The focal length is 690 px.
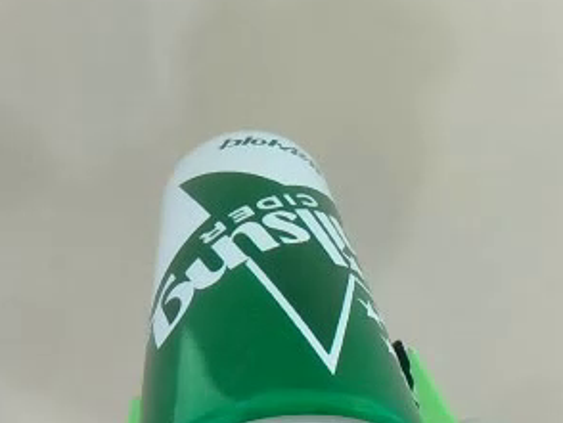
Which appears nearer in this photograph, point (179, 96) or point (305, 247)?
point (305, 247)

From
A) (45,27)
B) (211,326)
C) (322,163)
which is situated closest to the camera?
(211,326)

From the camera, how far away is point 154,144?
0.300 meters

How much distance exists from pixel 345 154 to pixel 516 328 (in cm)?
13.9

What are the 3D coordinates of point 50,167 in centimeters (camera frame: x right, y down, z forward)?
(-10.3, -2.0, 29.7)

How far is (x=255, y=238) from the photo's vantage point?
13.8 cm

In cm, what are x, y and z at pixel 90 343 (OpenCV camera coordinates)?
(-9.4, 6.5, 32.7)

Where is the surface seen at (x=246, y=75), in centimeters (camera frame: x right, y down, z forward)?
(-1.5, -5.9, 29.5)

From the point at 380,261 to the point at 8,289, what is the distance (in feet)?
0.592

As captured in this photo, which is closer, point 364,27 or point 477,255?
point 364,27

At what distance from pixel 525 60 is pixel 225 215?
0.217m

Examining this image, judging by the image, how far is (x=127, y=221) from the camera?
0.310 metres

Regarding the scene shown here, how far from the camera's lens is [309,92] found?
301 mm

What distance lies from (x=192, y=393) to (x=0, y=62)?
224mm

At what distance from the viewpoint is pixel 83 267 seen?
1.030ft

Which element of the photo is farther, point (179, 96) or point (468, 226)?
point (468, 226)

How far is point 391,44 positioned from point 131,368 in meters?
0.200

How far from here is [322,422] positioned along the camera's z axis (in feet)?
0.316

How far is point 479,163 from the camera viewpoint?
1.059 feet

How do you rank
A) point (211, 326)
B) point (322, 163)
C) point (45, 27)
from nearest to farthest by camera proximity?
1. point (211, 326)
2. point (45, 27)
3. point (322, 163)

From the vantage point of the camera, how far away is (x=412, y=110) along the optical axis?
0.310m

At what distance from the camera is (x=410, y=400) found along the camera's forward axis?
11.1 cm

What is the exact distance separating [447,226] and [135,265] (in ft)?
0.496
